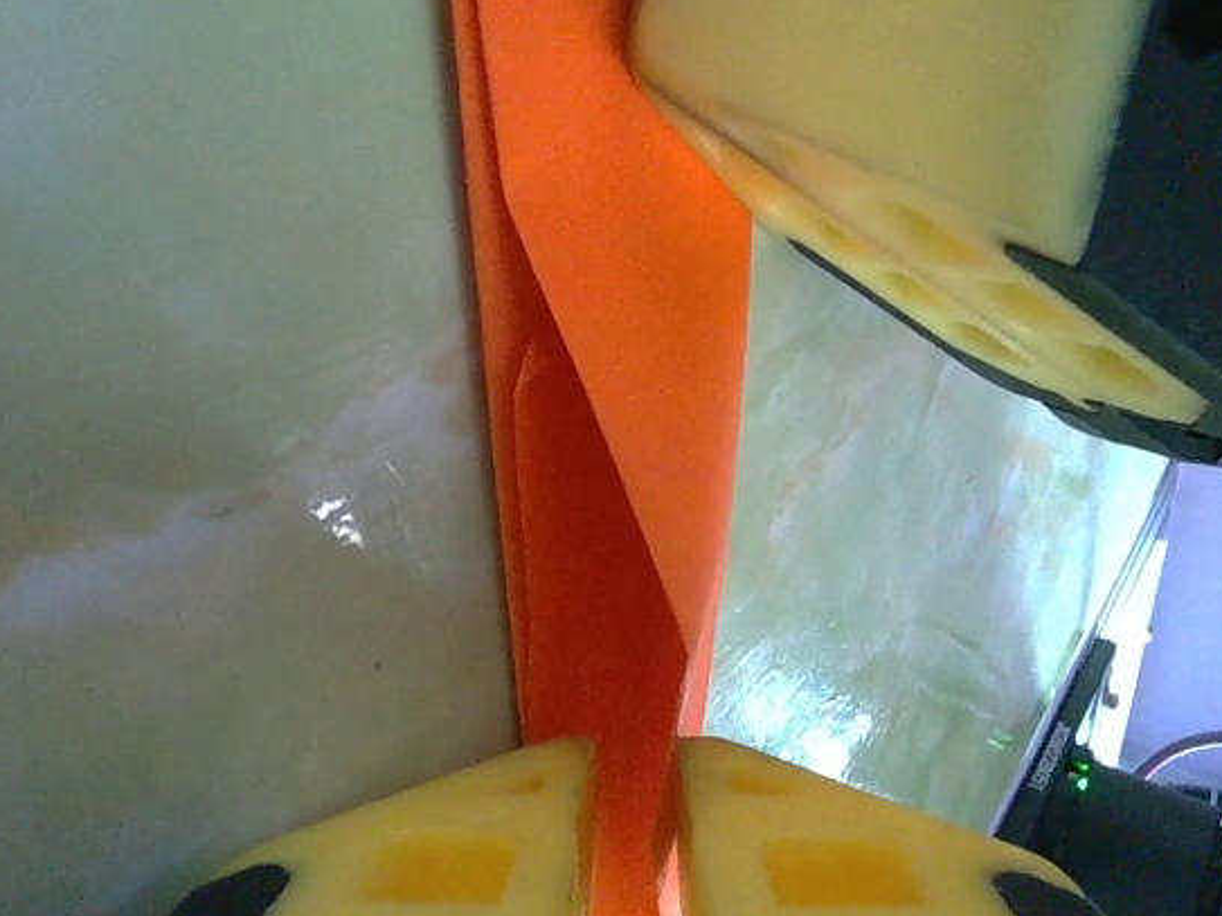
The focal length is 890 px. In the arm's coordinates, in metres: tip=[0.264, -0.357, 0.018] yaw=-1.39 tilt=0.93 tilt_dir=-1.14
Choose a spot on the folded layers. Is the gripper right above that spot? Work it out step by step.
Folded layers: at (604, 361)
Spot straight below the gripper: (621, 719)
Gap right in the image ≈ -0.001 m
Gap up in the image ≈ 0.040 m
Image right, in the arm's axes = (cos(yaw), sin(yaw)) = (cos(-1.39), sin(-1.39)) = (0.180, -0.984)
Image up, in the arm's axes = (-sin(yaw), cos(yaw)) = (0.984, 0.180)
Move = gap right · image right + gap up · image up = -0.001 · (0.180, -0.984) + 0.040 · (0.984, 0.180) = (0.039, 0.008) m
Target = tip + move = (0.264, -0.357) + (0.039, 0.008) = (0.303, -0.349) m
Length of the move = √(0.039² + 0.008²) = 0.040 m
Lined up (within 0.02 m)? 0.040 ≥ 0.02, so no
